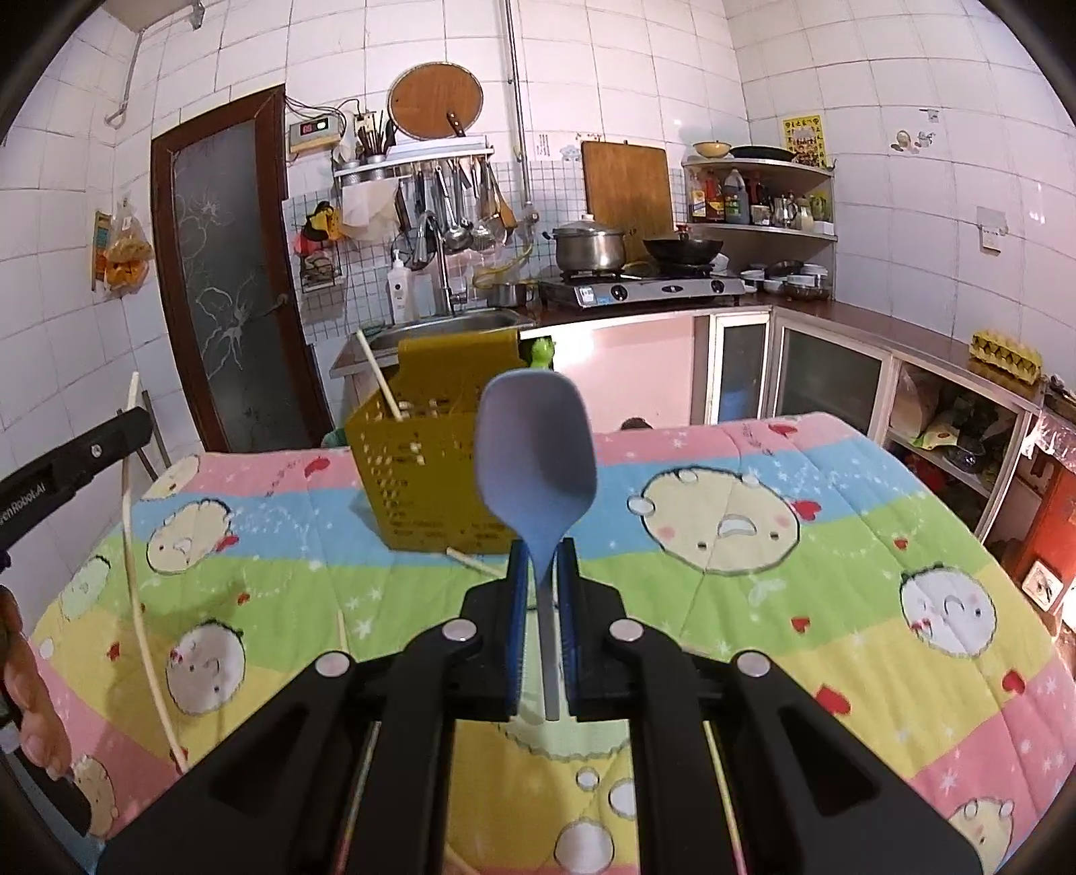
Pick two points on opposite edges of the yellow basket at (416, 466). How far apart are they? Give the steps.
True span ≈ 18.1 cm
Opposite edges: (424, 551), (439, 337)
Apparent span = √((439 − 424)² + (551 − 337)²) = 215 px
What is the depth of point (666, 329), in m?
1.308
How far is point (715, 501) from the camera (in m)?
0.346
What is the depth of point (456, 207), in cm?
132.7
